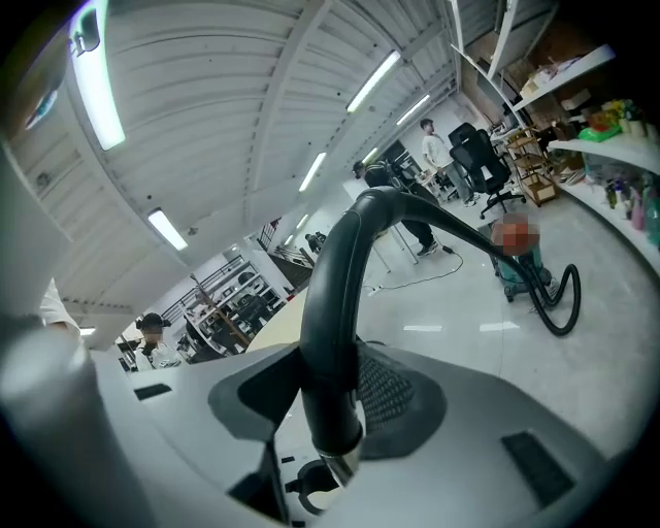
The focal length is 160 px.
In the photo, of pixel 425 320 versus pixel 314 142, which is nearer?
pixel 425 320

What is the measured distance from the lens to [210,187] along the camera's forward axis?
1.943 m

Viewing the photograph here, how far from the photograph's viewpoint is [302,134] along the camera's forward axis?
228.1 centimetres

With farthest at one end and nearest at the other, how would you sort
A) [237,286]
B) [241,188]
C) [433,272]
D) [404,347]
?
[237,286] → [241,188] → [433,272] → [404,347]

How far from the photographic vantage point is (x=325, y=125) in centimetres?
235.6

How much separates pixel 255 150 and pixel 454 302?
302.0 centimetres

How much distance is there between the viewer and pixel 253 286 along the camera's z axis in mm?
3617

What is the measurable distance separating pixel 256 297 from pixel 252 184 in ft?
6.753

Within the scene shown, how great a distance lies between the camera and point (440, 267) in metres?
1.516

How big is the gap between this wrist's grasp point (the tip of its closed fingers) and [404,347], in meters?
1.202

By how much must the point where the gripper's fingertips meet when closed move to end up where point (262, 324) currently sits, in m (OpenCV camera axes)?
(-1.217, 0.949, 2.541)

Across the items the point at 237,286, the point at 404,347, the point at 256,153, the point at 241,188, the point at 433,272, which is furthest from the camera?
the point at 237,286

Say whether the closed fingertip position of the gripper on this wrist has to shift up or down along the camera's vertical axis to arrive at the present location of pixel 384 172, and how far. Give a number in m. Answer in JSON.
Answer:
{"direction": "up", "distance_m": 1.194}

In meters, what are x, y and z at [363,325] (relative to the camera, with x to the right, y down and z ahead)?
(0.373, 0.617, 1.652)

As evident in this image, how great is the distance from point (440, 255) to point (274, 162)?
10.322 feet

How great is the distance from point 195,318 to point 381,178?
13.641 ft

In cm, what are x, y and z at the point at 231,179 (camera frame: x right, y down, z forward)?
(-164.6, -150.4, 216.9)

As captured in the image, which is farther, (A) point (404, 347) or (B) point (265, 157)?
(B) point (265, 157)

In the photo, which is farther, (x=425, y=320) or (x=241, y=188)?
(x=241, y=188)

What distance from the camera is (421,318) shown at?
116.0cm

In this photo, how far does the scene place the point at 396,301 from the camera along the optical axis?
1600 mm

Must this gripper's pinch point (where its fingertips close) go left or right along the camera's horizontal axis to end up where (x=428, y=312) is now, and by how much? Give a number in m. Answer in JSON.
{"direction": "right", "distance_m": 0.823}

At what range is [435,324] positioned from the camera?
99.7 centimetres

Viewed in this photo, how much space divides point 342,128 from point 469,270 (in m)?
3.481

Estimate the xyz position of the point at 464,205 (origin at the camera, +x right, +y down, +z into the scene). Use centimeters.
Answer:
(259.2, -122.6, 233.7)

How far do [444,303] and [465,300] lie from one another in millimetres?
173

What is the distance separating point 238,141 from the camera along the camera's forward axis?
1600 millimetres
